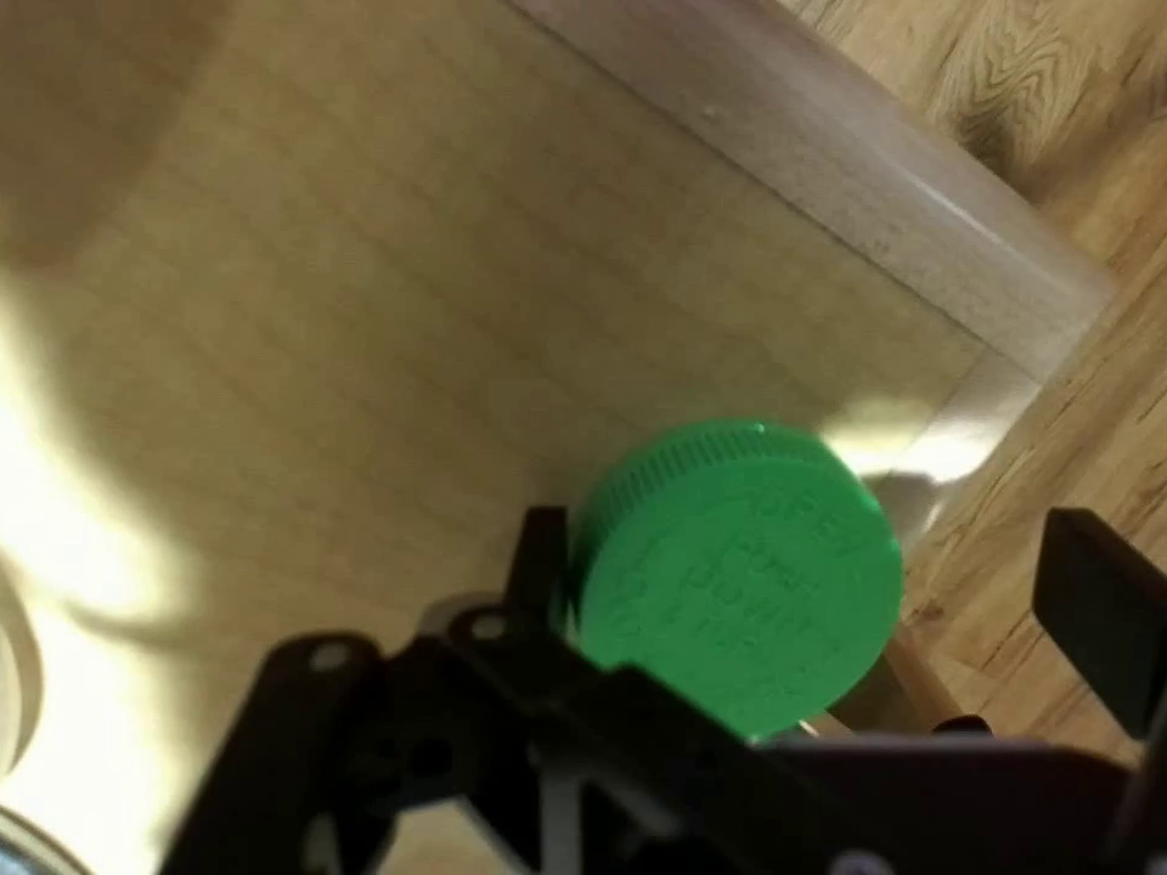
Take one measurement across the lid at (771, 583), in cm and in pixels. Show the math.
True size ≈ 5.7 cm
Endpoints: (591, 492), (886, 641)
Size in the image = √((886 − 591)² + (641 − 492)²) = 330 px
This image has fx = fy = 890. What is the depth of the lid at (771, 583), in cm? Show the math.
Depth = focal length × true size ÷ size in the image = 890 × 5.7 ÷ 330 = 15.4 cm
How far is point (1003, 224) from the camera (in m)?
0.157
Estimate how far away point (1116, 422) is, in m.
1.153
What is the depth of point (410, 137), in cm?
13.4
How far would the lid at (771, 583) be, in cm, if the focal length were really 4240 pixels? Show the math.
Depth = focal length × true size ÷ size in the image = 4240 × 5.7 ÷ 330 = 73.2 cm
